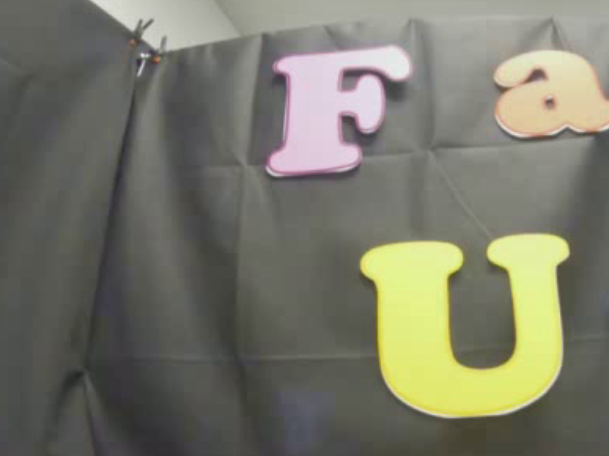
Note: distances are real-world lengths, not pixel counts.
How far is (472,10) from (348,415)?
116.35 inches

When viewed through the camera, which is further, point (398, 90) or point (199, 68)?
point (199, 68)

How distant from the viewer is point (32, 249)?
2.910ft

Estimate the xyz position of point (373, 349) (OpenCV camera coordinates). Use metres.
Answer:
(0.113, 0.231, 0.808)

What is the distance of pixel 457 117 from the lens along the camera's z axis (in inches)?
38.81

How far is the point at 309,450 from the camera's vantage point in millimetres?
759

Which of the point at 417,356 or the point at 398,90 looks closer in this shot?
the point at 417,356

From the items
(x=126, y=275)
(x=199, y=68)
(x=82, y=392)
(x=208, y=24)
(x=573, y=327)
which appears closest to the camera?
(x=573, y=327)

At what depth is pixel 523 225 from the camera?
0.835 m

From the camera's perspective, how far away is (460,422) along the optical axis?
719 millimetres

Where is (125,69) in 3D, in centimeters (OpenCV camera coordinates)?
(-50.2, -49.7, 126.5)

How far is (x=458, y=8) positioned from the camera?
2.802 meters

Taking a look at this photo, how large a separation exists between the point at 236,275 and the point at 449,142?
510 millimetres

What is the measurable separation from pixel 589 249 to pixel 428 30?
730 mm

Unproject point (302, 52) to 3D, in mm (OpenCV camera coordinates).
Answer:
(-17, -500, 1196)

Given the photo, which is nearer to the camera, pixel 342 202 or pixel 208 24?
pixel 342 202

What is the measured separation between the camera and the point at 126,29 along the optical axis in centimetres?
129.4

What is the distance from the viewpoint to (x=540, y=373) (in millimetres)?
703

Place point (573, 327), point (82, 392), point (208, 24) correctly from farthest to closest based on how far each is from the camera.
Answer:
point (208, 24)
point (82, 392)
point (573, 327)

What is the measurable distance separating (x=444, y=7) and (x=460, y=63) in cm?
216.9

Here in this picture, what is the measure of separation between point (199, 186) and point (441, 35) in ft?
2.299

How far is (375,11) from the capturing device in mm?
2998

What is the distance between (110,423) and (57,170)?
0.598 m
